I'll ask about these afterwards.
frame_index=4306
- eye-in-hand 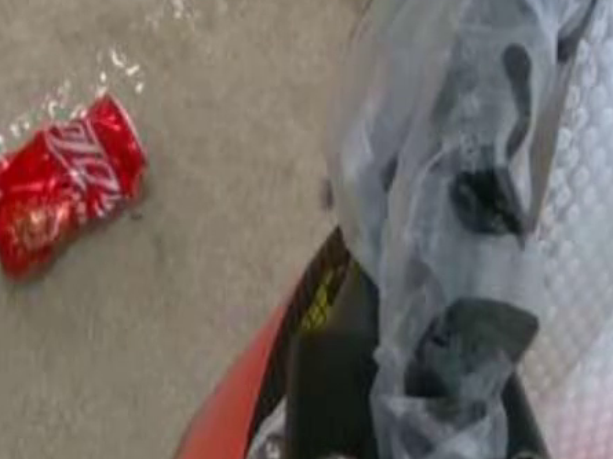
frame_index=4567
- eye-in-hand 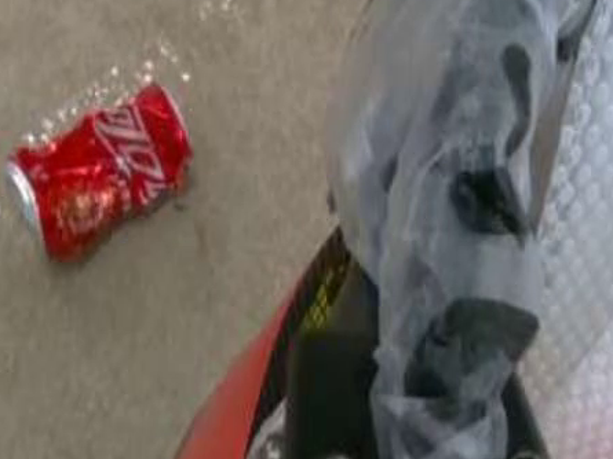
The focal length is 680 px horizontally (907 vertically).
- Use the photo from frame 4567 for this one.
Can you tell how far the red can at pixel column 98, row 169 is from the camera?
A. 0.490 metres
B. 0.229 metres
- A. 0.490 metres
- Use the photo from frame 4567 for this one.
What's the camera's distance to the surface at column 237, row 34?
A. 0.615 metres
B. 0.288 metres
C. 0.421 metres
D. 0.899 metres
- A. 0.615 metres
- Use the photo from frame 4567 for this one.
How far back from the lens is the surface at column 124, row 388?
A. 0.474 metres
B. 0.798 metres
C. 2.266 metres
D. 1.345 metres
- A. 0.474 metres
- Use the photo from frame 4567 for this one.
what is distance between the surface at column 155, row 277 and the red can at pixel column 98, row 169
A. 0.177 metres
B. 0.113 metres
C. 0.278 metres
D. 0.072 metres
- D. 0.072 metres
